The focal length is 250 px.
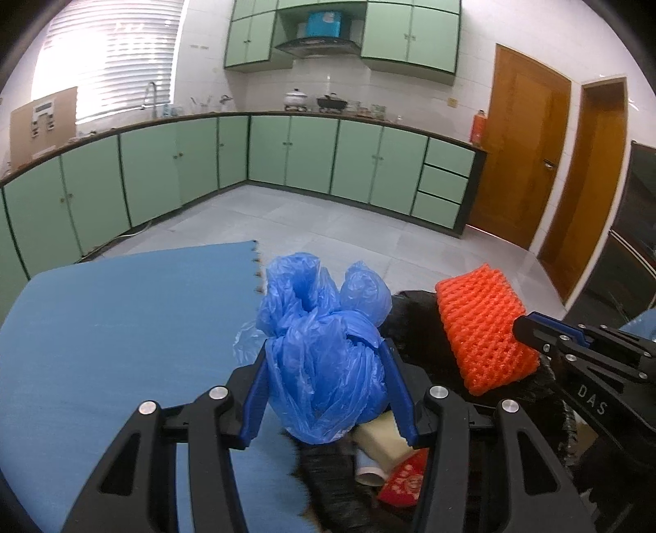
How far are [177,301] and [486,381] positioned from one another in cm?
33.9

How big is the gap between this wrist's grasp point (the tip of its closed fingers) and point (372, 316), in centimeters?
3.3

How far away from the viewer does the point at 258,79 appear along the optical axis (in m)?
2.104

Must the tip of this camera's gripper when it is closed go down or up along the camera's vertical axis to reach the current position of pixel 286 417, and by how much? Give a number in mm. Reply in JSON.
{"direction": "down", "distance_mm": 27}

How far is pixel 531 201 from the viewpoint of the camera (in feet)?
5.676

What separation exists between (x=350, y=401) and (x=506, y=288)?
0.174 meters

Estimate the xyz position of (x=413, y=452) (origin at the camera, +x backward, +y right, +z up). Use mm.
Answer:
(-311, 135, -273)

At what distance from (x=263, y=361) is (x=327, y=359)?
27 mm

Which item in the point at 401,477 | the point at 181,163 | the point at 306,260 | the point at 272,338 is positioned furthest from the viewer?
the point at 181,163

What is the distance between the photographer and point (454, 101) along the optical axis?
160.8 cm

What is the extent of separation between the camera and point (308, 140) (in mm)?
1878

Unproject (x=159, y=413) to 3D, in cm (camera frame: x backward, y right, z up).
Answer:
(-5.9, -5.4, -4.4)

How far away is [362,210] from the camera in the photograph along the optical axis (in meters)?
1.992

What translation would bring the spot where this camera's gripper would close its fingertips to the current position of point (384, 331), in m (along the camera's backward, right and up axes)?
(-0.141, 0.064, -0.023)

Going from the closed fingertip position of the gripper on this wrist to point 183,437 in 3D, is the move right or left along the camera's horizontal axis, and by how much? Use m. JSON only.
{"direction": "left", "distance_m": 0.046}

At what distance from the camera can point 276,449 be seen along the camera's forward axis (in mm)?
165

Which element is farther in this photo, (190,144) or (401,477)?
(190,144)

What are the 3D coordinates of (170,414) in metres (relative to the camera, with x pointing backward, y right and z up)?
(-0.065, -0.054, -0.046)

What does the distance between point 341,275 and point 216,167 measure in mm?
1516

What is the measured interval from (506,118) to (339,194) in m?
1.761

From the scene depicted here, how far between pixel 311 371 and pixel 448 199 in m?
1.956

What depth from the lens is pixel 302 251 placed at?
4.570 feet

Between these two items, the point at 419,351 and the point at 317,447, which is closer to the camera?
the point at 317,447

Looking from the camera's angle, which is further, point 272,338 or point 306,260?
point 306,260

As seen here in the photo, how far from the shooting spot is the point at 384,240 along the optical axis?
1606 mm

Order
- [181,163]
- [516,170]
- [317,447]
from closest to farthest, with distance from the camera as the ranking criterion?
1. [317,447]
2. [181,163]
3. [516,170]

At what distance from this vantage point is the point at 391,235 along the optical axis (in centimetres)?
169.3
